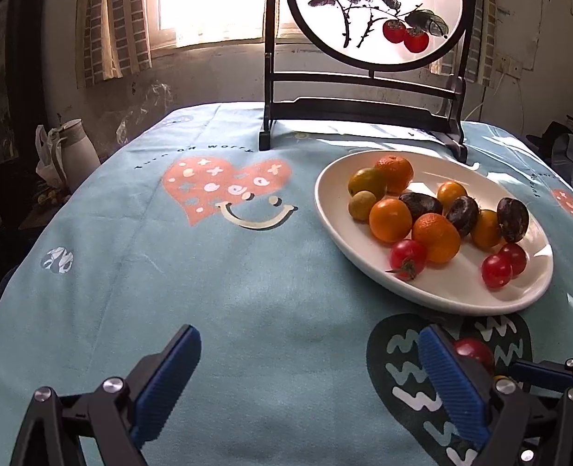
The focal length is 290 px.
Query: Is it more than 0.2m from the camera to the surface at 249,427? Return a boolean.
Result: False
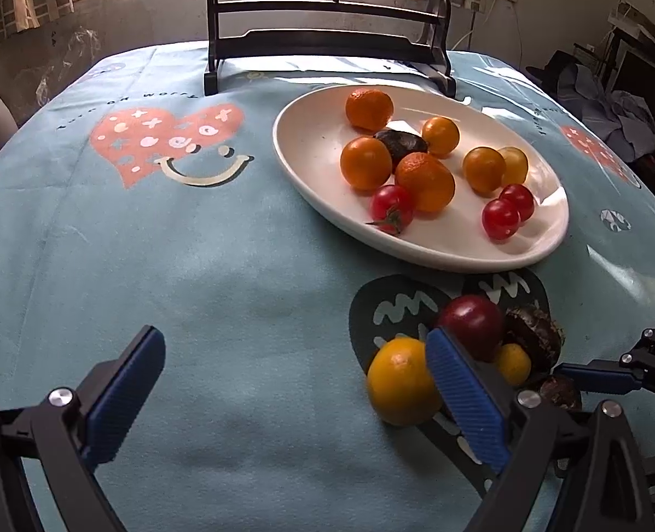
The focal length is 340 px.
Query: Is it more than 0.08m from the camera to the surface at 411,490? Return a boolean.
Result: True
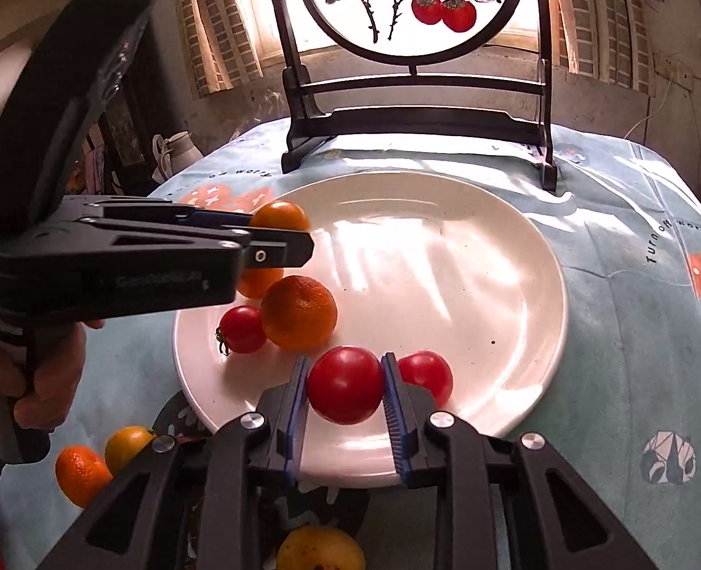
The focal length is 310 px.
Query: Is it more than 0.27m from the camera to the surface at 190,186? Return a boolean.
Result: True
